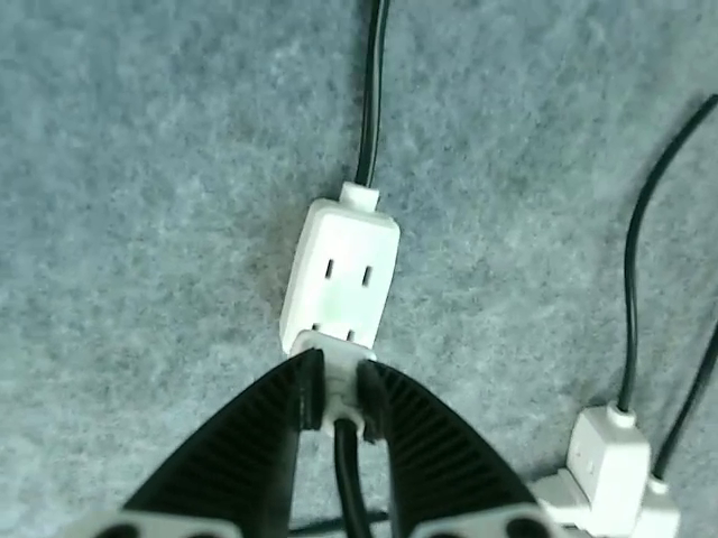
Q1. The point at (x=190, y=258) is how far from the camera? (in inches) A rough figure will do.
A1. 6 inches.

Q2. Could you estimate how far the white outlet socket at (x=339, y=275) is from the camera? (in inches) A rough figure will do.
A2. 6 inches.

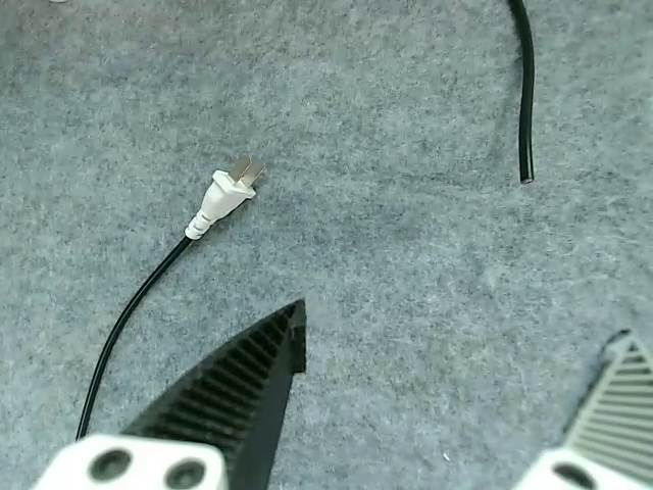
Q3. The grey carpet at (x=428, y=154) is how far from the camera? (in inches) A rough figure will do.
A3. 8 inches.

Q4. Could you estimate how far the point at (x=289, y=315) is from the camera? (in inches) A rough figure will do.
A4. 5 inches.

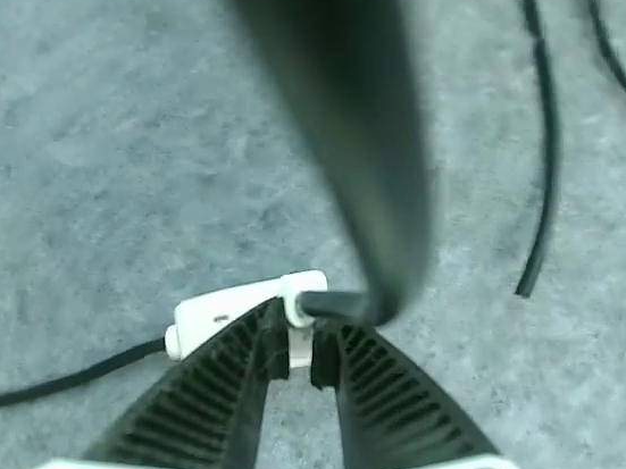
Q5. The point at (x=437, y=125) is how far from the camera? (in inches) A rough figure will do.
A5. 7 inches.

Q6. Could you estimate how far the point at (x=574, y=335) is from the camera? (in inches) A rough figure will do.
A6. 7 inches.

